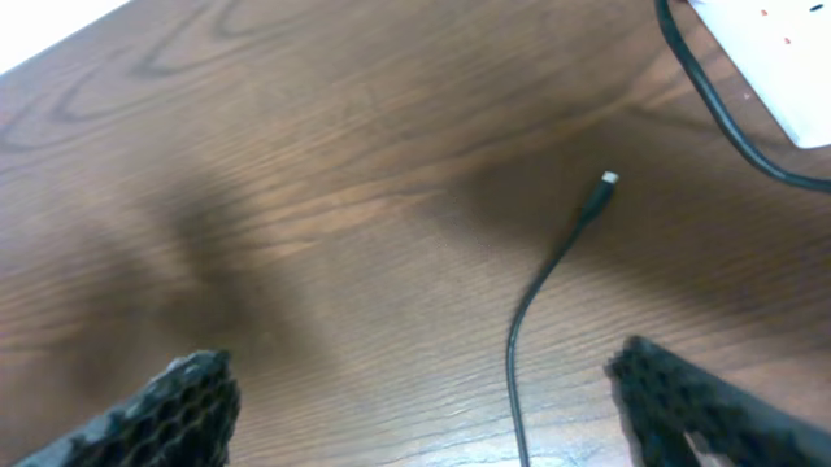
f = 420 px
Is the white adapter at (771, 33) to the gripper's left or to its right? right
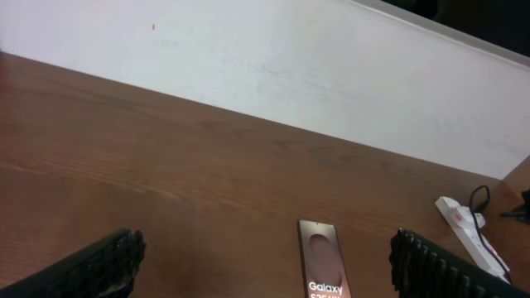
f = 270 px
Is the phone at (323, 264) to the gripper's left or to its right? right
